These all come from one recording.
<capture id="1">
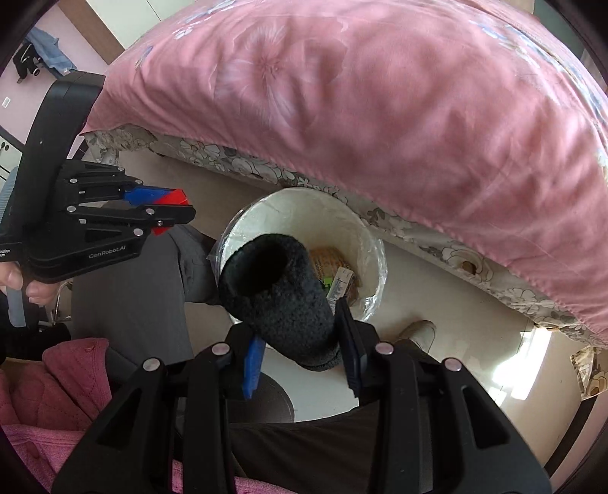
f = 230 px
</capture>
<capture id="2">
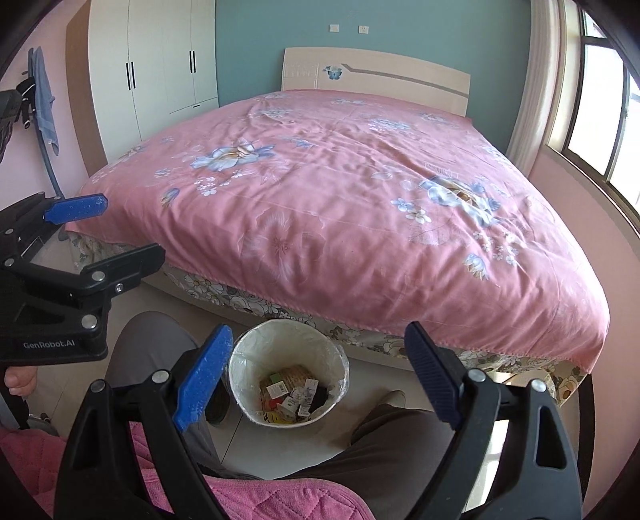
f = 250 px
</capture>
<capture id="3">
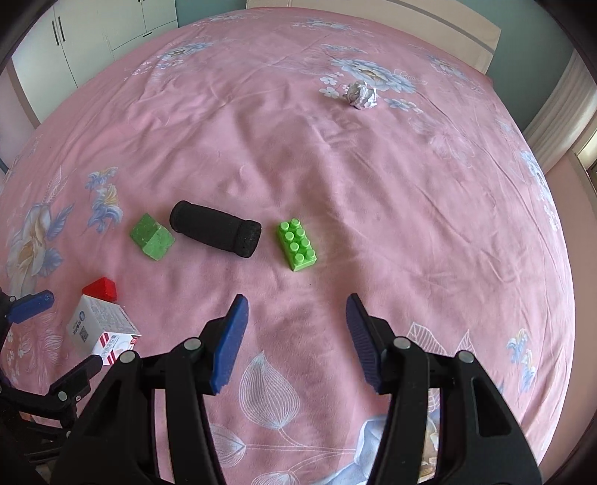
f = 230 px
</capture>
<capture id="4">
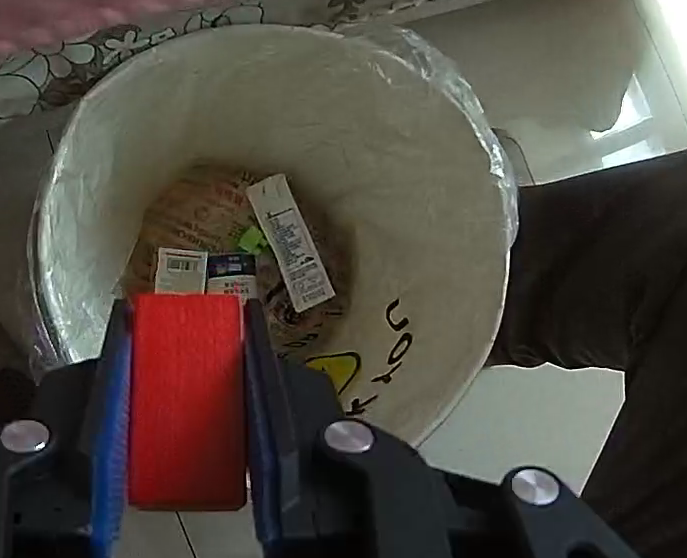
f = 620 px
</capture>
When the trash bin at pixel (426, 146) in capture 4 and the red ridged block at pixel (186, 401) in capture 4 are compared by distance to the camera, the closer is the red ridged block.
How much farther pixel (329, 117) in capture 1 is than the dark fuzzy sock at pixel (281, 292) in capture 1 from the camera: 10.6 cm.
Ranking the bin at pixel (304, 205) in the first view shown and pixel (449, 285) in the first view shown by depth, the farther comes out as pixel (449, 285) in the first view shown.
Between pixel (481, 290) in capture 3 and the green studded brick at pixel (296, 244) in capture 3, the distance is 22.6 cm.
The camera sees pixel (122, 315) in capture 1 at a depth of 20.4 cm.
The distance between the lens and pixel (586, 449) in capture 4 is 70.0 cm.
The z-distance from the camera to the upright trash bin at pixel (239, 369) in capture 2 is 49.8 cm.
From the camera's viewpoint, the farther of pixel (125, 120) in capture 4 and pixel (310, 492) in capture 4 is pixel (125, 120) in capture 4.
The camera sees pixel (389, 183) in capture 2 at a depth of 50.3 cm.
